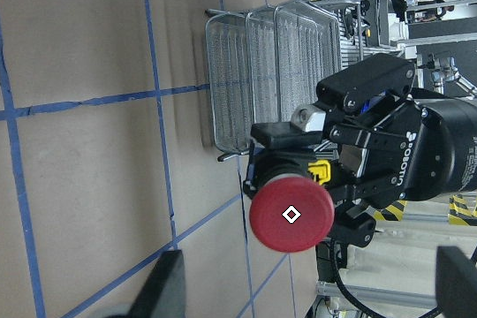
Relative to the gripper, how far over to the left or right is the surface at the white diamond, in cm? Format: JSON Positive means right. {"right_cm": -0.5}
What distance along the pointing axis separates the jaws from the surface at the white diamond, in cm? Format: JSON {"result_cm": 5.5}
